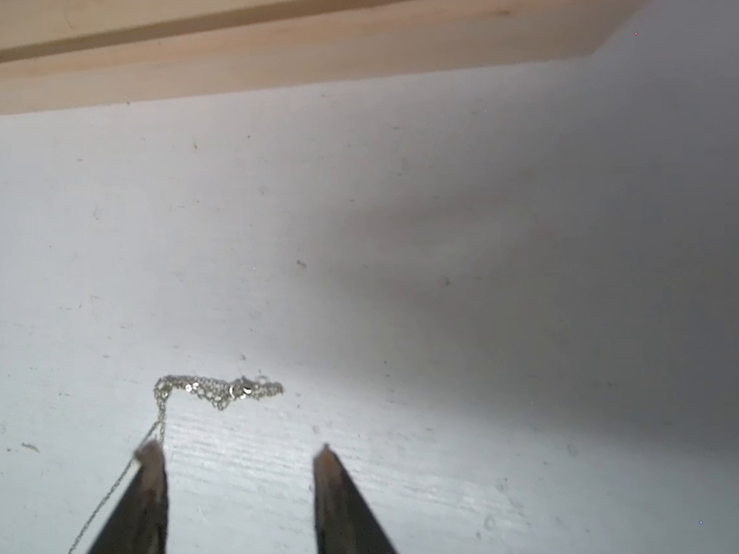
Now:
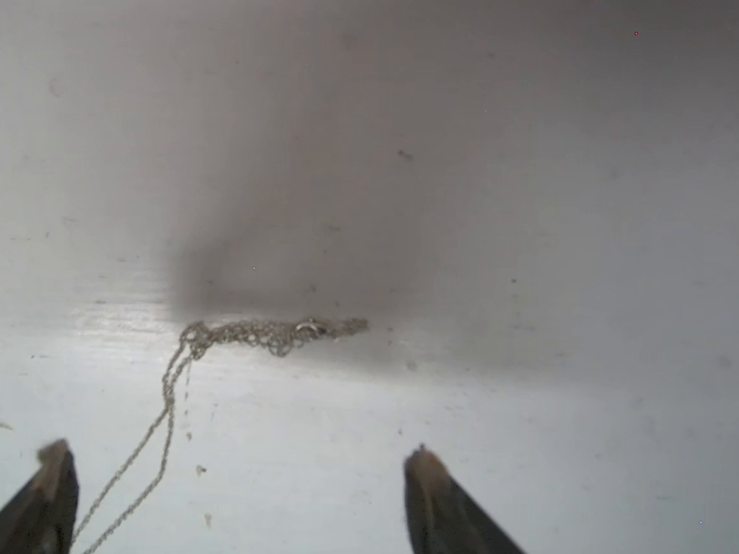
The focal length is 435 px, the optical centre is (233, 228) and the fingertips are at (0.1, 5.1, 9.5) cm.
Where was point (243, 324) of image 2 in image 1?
[196, 380]
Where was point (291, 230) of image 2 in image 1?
[229, 312]
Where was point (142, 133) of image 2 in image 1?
[141, 243]
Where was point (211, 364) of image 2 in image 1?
[173, 411]
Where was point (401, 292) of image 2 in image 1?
[303, 365]
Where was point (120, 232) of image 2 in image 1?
[123, 307]
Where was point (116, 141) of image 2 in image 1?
[126, 248]
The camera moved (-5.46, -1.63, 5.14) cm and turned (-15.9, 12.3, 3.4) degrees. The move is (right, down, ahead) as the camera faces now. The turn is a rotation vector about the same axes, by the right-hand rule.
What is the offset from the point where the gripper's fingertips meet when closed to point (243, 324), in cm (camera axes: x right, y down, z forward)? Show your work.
Same point in image 1: (196, 380)
Lens distortion: small
Without the rotation = (196, 380) rotated by (15.9, -12.3, -3.4) degrees = (109, 261)
Parallax in x = 109 - 243 = -134 px
Pixels from centre = 109 - 233 = -124 px
Depth = (focal length * move right - pixels from centre * move ahead) / parallax = (435 * (-5.46) - (-124) * 5.14) / (-134) = (-2375.1 - (-637.36)) / (-134) = -1737.74 / (-134) = 13.0 cm
Right of the camera ~ 0.3 cm
Down from the camera ~ 2.7 cm
Offset = (right, down, depth) - fingertips = (0.3, 2.7, 13.0) - (0.1, 5.1, 9.5) = (0.2, -2.4, 3.5) cm
Between the fingers? no
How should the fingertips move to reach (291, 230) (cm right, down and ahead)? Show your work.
Same point in image 1: (229, 312)
Lens distortion: small
Without the rotation = (229, 312) rotated by (15.9, -12.3, -3.4) degrees = (136, 193)
Parallax in x = 136 - 291 = -155 px
Pixels from centre = 136 - 233 = -97 px
Depth = (focal length * move right - pixels from centre * move ahead) / parallax = (435 * (-5.46) - (-97) * 5.14) / (-155) = (-2375.1 - (-498.58)) / (-155) = -1876.52 / (-155) = 12.1 cm
Right of the camera = (x - centre x) * depth / focal length = (291 - 233) * 12.1 / 435 = 1.6 cm
Down from the camera = (y - centre y) * depth / focal length = (230 - 228) * 12.1 / 435 = 0.1 cm
Offset = (right, down, depth) - fingertips = (1.6, 0.1, 12.1) - (0.1, 5.1, 9.5) = (1.5, -5.0, 2.6) cm
Between the fingers? no
